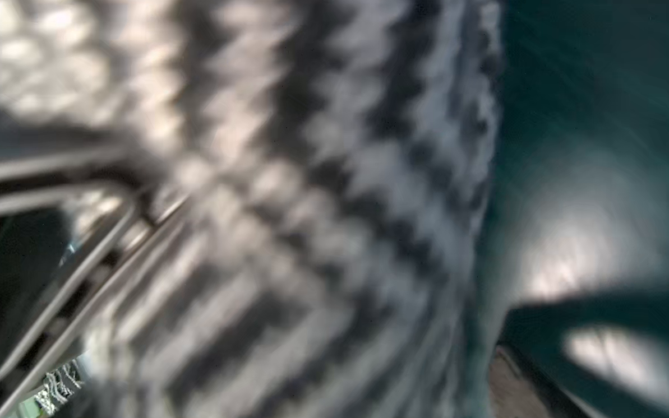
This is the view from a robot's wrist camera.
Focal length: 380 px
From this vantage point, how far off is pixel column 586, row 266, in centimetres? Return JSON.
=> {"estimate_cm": 8.5}
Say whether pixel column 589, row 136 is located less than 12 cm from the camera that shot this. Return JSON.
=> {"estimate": true}
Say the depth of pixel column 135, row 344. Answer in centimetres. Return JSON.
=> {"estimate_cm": 7.2}
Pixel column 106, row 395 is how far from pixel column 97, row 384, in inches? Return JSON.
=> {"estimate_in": 0.1}
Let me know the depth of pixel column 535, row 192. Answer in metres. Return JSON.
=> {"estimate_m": 0.086}
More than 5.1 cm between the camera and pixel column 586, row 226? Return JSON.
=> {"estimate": true}
